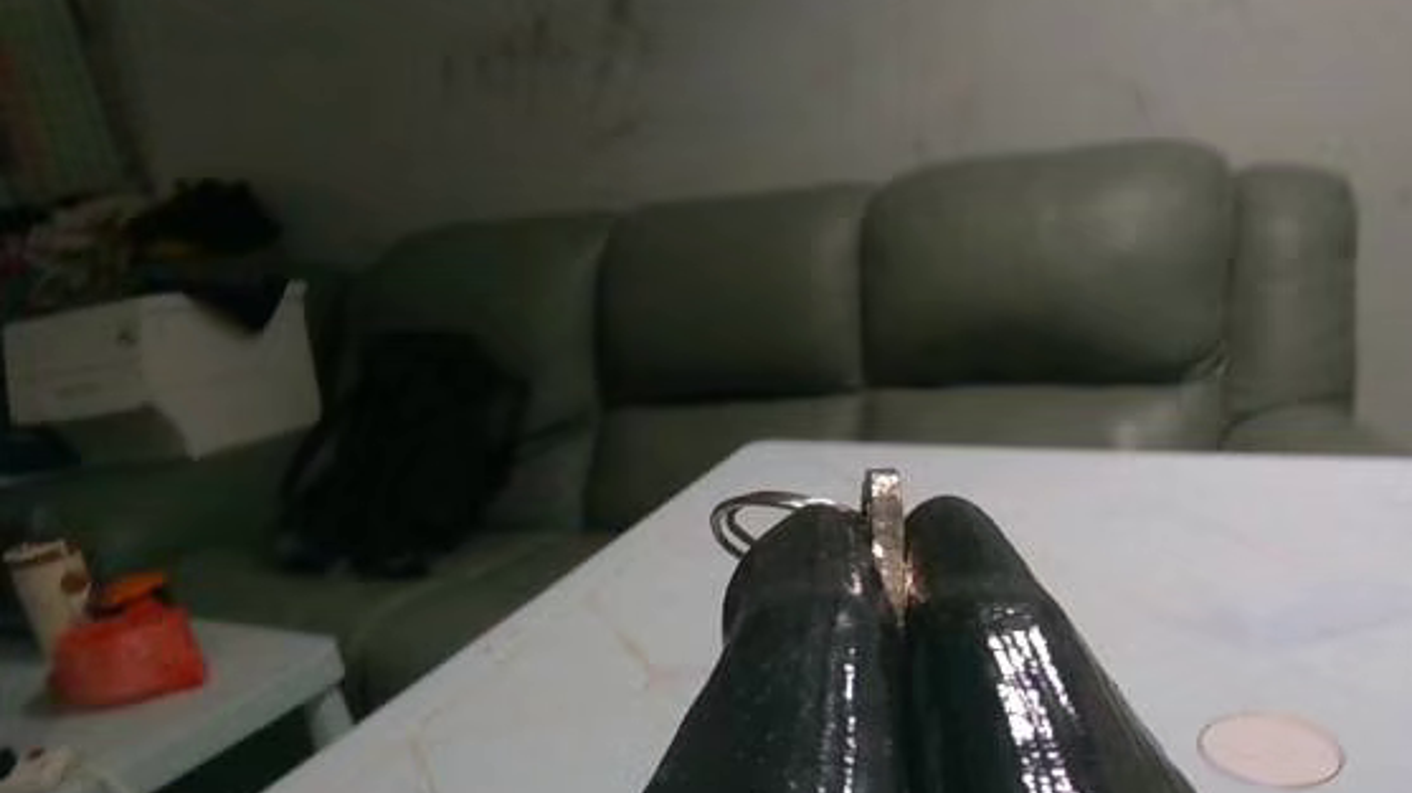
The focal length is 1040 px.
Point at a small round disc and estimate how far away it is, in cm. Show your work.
Pixel: (1271, 753)
Opposite edges: (1200, 751), (1339, 751)
Size in the image = 1339 − 1200 = 139 px
Physical size ≈ 4.9 cm
Distance = focal length × physical size / size in the image = 1040 × 4.9 / 139 = 36.7 cm
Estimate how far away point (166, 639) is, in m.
1.150
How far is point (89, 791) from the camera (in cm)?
97.7
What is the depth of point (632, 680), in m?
0.482
